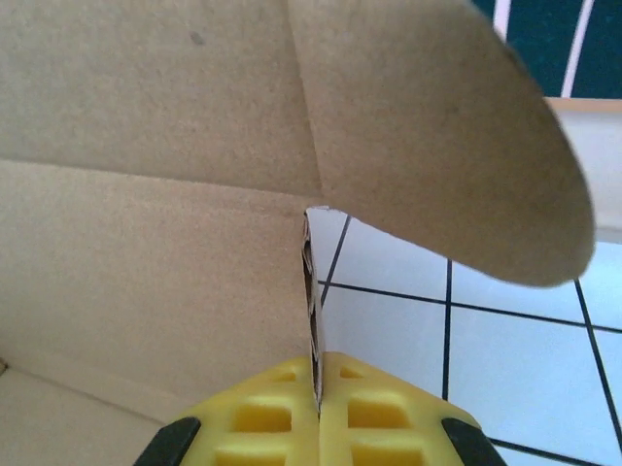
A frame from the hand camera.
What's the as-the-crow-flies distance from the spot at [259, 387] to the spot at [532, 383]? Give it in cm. 24.8
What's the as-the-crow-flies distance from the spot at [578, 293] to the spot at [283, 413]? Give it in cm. 31.9
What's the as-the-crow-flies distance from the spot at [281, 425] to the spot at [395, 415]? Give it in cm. 2.1
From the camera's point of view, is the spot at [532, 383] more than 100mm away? yes
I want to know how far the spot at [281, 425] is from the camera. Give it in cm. 7.2
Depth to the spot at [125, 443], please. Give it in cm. 21.9
